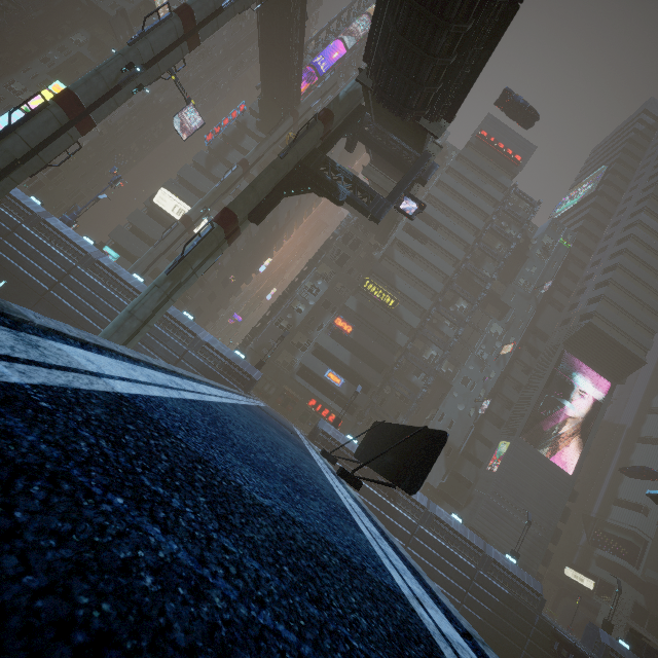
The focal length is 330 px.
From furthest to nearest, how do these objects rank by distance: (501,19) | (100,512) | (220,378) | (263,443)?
(220,378)
(501,19)
(263,443)
(100,512)

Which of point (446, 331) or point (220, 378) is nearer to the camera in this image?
point (220, 378)

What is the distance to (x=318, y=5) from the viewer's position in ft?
241

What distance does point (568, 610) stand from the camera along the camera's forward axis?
50781mm

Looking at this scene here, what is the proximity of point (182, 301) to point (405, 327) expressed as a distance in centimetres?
2886

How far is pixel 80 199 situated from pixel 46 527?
223 feet

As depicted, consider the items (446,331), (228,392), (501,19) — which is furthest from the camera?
(446,331)

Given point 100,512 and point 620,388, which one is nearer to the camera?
point 100,512

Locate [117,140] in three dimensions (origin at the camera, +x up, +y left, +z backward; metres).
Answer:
(30.41, 34.06, -53.03)

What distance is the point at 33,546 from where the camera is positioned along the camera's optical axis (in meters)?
0.78

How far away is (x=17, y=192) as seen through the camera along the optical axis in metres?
29.5

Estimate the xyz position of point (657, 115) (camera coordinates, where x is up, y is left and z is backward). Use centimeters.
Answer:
(4128, -6356, -6366)

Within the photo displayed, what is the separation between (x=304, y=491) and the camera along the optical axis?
3.88 metres

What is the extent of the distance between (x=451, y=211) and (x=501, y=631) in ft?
150

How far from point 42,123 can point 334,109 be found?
51.6 ft

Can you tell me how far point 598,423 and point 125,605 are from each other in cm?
5726

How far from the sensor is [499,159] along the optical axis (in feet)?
163

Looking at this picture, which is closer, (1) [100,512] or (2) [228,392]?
(1) [100,512]

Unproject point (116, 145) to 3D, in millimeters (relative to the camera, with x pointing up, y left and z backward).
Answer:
(29477, 34101, -52844)

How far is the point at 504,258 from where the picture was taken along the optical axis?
47.2 m

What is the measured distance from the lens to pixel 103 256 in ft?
96.6

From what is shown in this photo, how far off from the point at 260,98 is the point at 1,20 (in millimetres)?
40799

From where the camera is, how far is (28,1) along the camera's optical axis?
50.2 m
